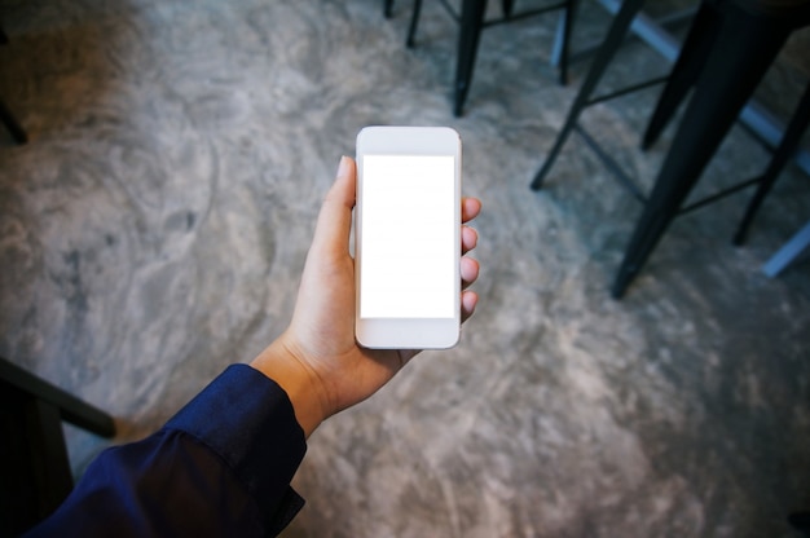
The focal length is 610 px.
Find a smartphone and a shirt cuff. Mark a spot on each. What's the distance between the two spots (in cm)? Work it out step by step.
Smartphone: at (406, 238), depth ≈ 36.3 cm
Shirt cuff: at (249, 431), depth ≈ 29.5 cm
Gap across the image ≈ 12.3 cm
Depth gap = 36.3 − 29.5 = 6.8 cm
Total distance = √(gap across the image² + depth gap²) = √(12.3² + 6.8²) = 14.1 cm
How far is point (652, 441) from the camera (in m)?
0.515
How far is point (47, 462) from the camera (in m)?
0.401
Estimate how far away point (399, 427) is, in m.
0.521
